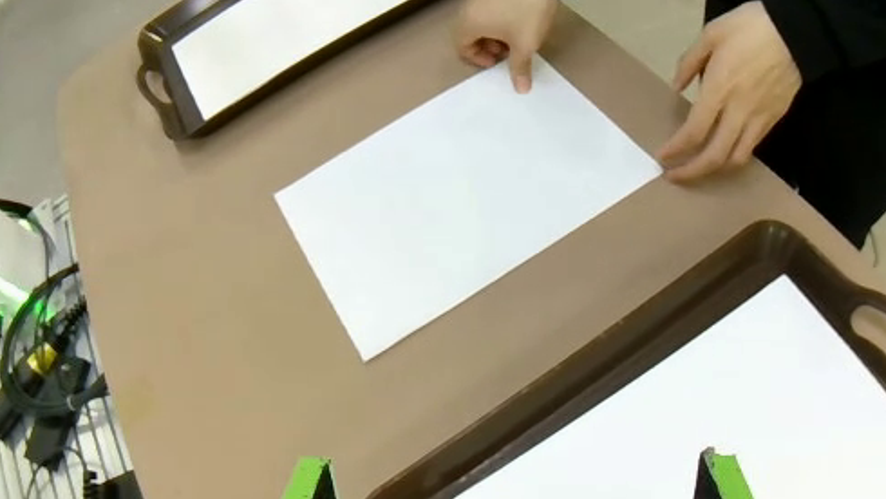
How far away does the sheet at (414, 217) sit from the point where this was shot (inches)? Depth: 22.0 in.
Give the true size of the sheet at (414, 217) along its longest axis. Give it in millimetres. Around 292 mm, longest side.
